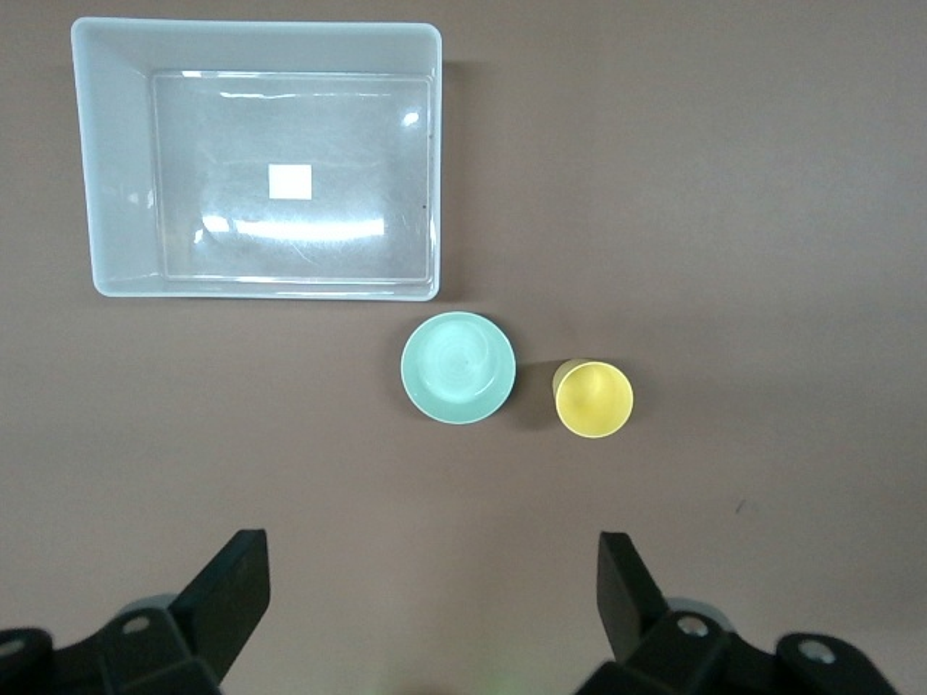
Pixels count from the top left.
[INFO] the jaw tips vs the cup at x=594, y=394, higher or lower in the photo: Lower.
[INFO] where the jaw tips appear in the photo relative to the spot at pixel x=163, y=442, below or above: Below.
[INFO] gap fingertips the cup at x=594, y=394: 0.449 m.
